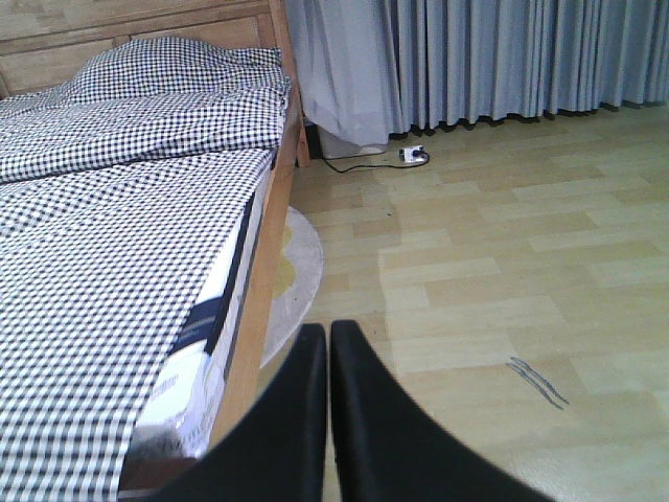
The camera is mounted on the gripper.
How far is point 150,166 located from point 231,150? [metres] 0.24 metres.
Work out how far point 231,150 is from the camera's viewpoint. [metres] 1.56 metres.
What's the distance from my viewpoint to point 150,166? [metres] 1.52 metres.
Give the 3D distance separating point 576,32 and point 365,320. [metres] 1.90 metres.
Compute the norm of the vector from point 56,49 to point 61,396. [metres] 2.09 metres.
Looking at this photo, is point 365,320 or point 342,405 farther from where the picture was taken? Point 365,320.
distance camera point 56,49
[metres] 2.36 metres.
